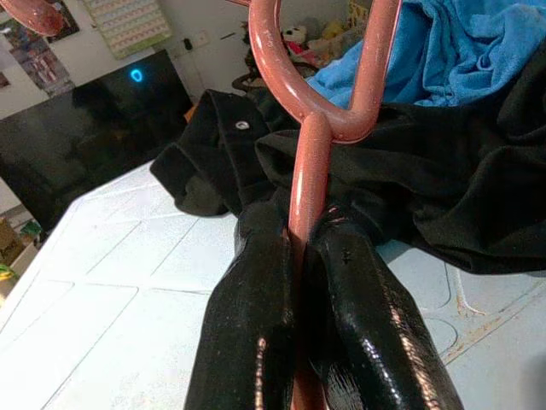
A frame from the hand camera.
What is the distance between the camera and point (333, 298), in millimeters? 64 mm.
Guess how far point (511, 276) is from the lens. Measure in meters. 0.163 m.
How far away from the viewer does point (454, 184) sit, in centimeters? 17.0 cm.
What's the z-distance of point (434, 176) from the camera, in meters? 0.173 m.
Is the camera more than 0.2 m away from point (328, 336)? No.
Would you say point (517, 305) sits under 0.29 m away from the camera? Yes.
